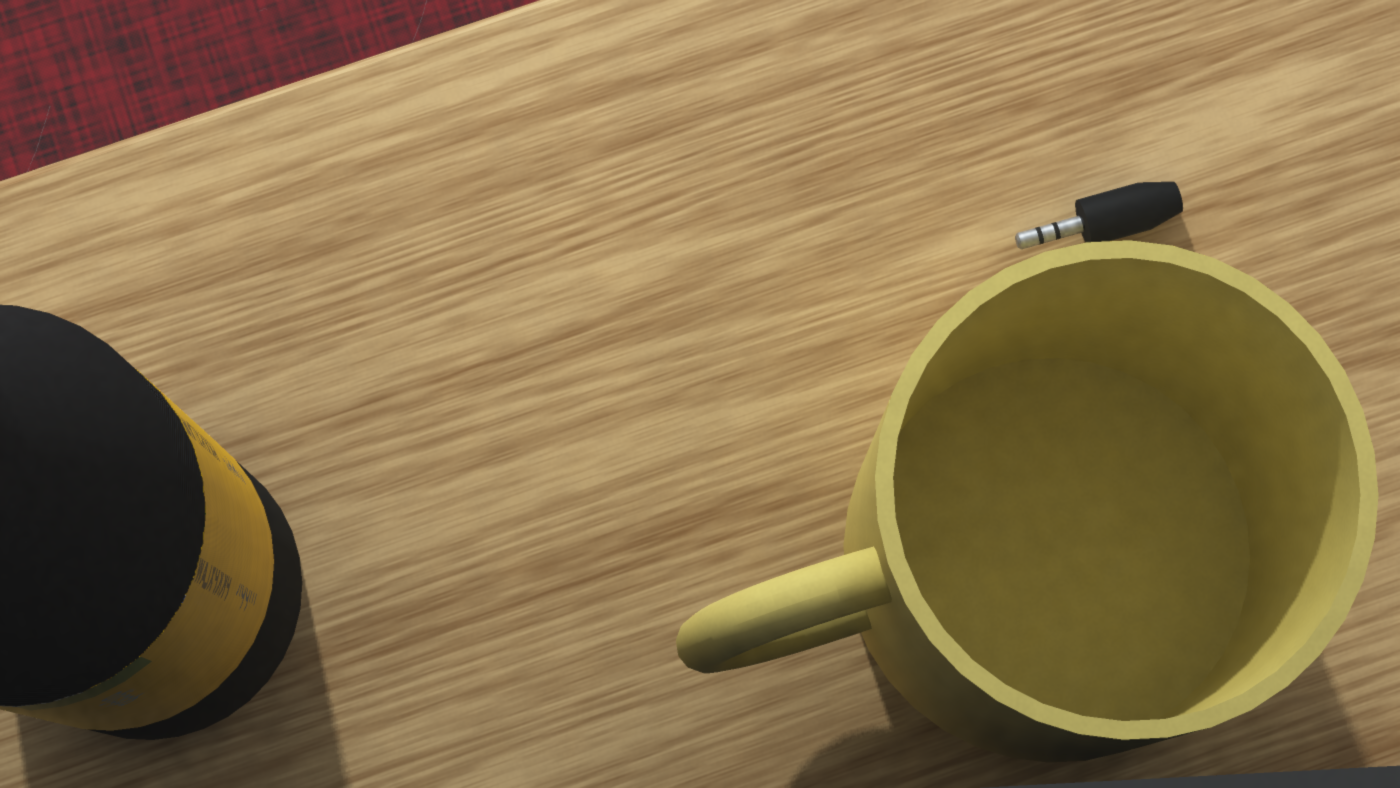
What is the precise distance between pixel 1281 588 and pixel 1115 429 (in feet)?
0.188

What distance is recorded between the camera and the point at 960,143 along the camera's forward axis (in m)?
0.582

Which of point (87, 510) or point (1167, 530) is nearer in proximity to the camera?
point (87, 510)

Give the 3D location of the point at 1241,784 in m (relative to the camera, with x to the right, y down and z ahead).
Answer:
(0.065, 0.047, 0.343)

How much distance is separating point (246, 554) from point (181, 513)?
0.063 meters

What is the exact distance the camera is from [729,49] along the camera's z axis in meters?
0.585

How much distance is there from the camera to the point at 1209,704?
494 millimetres

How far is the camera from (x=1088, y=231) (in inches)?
22.49

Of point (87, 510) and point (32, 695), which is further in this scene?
point (32, 695)

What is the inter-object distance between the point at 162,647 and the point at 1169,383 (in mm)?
210

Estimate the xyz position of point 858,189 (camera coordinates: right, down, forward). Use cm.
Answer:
(3.2, -4.2, 58.0)

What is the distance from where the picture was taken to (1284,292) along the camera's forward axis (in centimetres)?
57.7

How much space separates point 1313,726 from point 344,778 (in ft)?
0.628

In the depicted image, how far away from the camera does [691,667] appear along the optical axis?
510mm

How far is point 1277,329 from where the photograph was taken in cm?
48.1

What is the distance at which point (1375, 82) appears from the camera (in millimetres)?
585

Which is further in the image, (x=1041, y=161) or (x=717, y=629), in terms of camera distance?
(x=1041, y=161)

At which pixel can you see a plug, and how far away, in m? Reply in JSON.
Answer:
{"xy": [1112, 214], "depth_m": 0.570}
